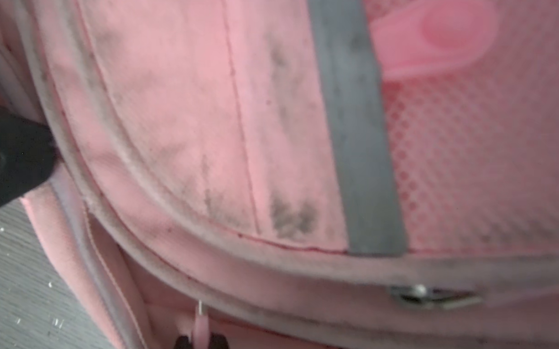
Is the gap between the camera and point <194, 69> smaller than 10 centimetres? (Y/N)
Y
Is point <186, 113> more distant from the camera than 10 centimetres? (Y/N)
N
What's the depth of point <229, 28> in this frame (cm)?
6.5
Based on this photo, what's the distance between point <186, 113> and point <70, 177> (cm)?
4.5
What is the true 3D distance from point <326, 100> to point <212, 344> (cm)?
6.3
